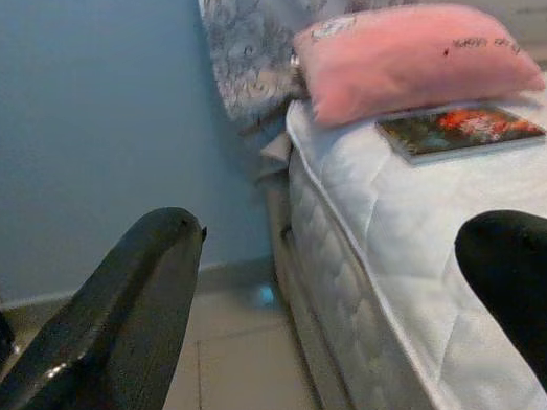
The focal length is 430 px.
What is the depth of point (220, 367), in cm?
97.1
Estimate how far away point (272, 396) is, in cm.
89.3
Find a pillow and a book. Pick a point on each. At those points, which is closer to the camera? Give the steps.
Pillow: at (395, 59), depth ≈ 67.5 cm
Book: at (439, 134), depth ≈ 60.8 cm
Comparison: 60.8 < 67.5
Closer to the camera: book
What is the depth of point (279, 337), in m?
1.04
